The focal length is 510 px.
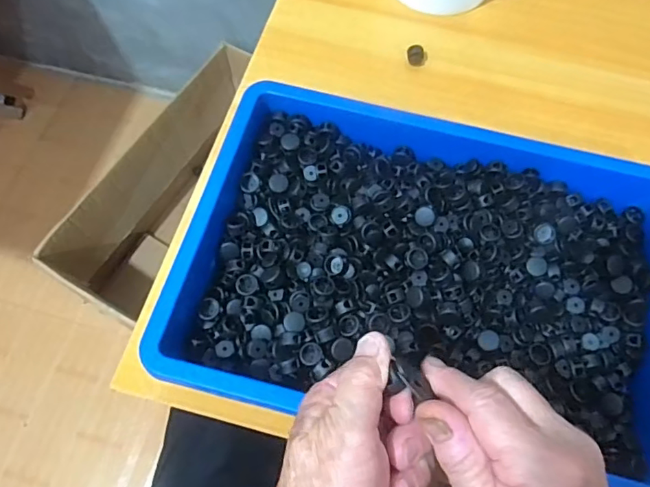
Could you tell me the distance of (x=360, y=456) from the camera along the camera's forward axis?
232 millimetres

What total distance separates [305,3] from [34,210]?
2.510 feet

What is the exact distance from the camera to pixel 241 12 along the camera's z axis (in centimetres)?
83.5

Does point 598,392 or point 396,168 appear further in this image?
point 396,168

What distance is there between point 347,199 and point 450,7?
27.5 cm

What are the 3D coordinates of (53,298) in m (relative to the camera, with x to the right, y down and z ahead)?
(-0.486, 0.098, 0.947)

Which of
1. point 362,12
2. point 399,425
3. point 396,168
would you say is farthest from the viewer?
point 362,12

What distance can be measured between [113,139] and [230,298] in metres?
0.829

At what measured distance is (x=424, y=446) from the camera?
261 millimetres

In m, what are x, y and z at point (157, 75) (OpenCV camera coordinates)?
(-0.345, -0.351, 1.066)

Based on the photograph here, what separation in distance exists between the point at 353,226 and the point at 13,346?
79.3 centimetres

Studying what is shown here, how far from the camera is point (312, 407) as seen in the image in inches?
10.31

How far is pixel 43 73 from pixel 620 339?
123.6 cm

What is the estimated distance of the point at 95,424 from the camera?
869 mm

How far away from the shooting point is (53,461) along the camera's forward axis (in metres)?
0.859

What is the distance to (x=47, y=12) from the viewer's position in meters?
0.999

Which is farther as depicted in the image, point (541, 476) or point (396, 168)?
point (396, 168)

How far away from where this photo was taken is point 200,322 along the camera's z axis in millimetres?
387

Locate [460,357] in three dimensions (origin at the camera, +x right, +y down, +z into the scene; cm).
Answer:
(10.0, 8.3, 37.1)

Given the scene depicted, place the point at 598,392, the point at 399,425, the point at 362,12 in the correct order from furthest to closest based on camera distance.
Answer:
the point at 362,12
the point at 598,392
the point at 399,425

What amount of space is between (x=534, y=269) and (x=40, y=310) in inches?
34.43

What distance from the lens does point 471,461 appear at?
245 millimetres

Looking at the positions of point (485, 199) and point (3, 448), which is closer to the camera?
point (485, 199)
